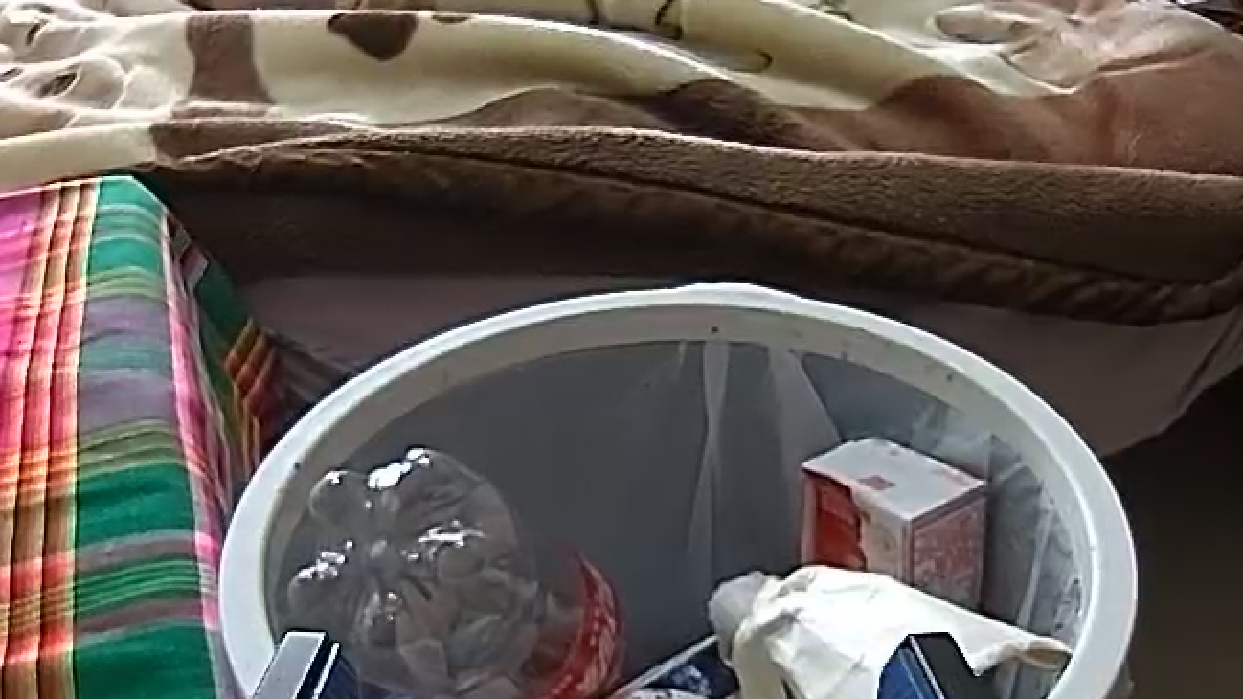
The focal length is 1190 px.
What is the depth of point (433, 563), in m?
0.27
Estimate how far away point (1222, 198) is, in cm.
67.8
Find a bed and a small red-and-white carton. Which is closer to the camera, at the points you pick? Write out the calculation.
Bed: at (634, 60), depth: about 75.4 cm
Small red-and-white carton: at (893, 519), depth: about 33.6 cm
Compare the depths: 33.6 < 75.4
Answer: small red-and-white carton
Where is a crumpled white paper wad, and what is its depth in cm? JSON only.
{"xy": [826, 634], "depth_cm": 28.2}
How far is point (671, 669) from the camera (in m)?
0.38
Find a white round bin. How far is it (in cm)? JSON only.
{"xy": [1094, 558], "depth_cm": 28.0}
